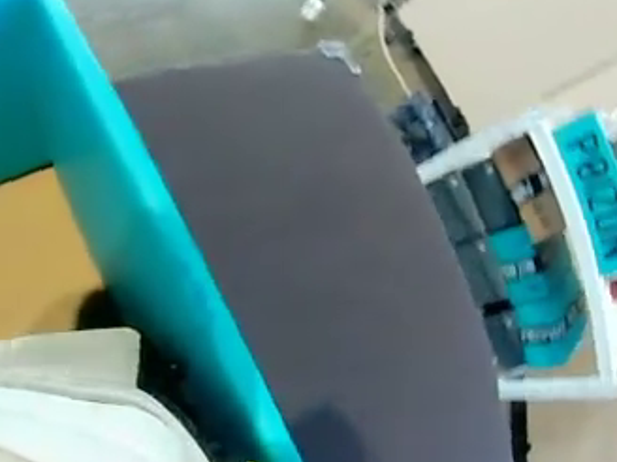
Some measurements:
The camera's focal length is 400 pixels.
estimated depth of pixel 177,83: 292 millimeters.
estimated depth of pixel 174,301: 117 millimeters.
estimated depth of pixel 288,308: 276 millimeters.
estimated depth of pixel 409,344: 328 millimeters.
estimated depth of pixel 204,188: 272 millimeters.
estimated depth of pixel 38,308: 184 millimeters.
